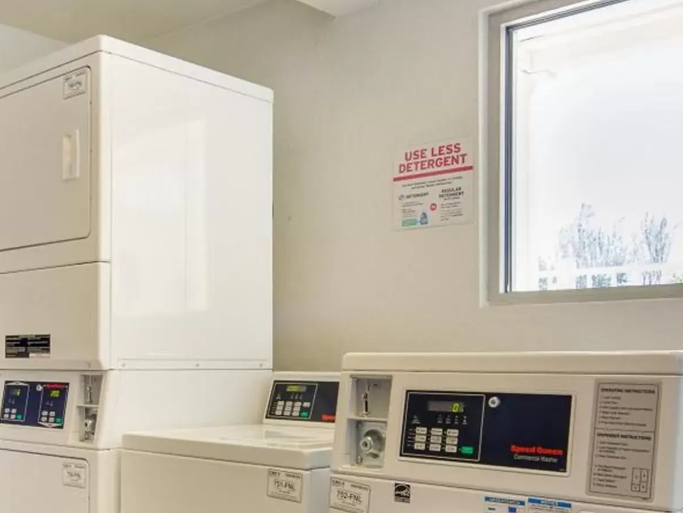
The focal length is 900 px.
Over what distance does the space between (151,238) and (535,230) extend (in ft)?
3.70

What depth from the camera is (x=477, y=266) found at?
2732 mm

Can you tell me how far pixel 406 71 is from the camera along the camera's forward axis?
117 inches

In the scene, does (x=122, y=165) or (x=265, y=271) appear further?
(x=265, y=271)

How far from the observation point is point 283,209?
3.24 m

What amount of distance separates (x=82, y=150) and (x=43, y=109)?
0.24m

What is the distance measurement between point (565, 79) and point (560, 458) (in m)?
1.50

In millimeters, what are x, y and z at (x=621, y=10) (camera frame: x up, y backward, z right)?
(662, -2684, 748)

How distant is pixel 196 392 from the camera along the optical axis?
264cm

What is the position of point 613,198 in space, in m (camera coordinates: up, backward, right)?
(0.15, -2.65, 0.73)

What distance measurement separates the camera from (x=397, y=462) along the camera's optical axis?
5.69 ft

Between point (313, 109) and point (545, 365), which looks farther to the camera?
point (313, 109)

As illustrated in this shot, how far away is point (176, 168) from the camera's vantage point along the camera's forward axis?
2641 millimetres

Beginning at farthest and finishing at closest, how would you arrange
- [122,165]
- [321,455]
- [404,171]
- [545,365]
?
1. [404,171]
2. [122,165]
3. [321,455]
4. [545,365]

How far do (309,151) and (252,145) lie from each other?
0.93 feet

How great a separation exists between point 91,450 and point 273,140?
1.36 m

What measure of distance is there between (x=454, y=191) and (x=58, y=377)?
1.31m

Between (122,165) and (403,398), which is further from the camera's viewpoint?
(122,165)

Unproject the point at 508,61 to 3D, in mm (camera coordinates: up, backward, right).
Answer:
(565, -2835, 474)

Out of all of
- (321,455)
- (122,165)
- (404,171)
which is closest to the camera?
(321,455)

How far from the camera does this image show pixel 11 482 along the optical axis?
2546 millimetres

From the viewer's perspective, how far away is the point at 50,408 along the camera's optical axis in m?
2.50

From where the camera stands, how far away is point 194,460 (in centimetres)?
212
